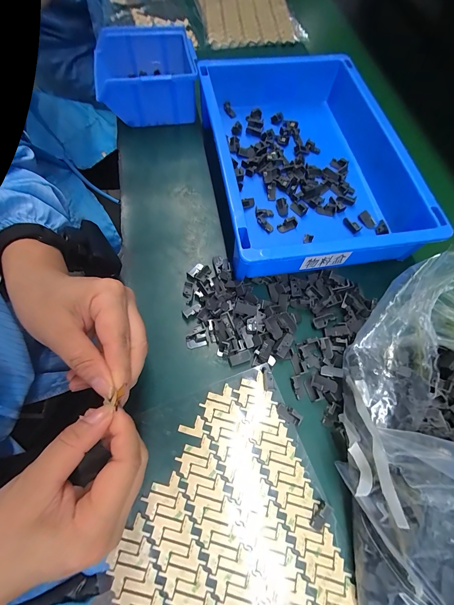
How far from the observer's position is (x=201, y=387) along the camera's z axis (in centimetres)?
25.8

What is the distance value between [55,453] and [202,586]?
0.516 feet

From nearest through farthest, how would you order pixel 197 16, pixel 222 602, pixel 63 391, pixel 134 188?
pixel 222 602
pixel 63 391
pixel 134 188
pixel 197 16

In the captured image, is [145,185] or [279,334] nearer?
[279,334]

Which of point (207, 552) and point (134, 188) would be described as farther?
point (134, 188)

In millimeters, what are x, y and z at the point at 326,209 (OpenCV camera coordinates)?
(120, -112, 334)

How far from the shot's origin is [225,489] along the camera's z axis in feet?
0.753

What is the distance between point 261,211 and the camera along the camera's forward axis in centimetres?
32.1

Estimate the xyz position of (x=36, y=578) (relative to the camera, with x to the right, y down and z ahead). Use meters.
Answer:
(-0.089, 0.129, 0.130)

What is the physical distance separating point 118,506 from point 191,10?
75.3 cm

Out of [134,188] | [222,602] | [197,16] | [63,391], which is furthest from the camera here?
[197,16]

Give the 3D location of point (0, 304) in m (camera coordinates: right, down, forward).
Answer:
(-0.169, 0.002, 0.205)

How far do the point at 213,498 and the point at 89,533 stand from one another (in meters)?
0.116

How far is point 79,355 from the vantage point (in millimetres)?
179

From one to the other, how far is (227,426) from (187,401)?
0.138 feet

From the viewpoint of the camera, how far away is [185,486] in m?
0.229

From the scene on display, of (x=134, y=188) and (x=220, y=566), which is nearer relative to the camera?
(x=220, y=566)

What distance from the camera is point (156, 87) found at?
0.353 metres

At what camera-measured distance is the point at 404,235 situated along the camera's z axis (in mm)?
257

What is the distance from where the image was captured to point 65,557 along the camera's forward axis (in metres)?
0.131

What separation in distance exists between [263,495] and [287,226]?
268 millimetres

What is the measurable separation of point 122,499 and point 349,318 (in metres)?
0.244

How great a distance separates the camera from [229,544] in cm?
21.5
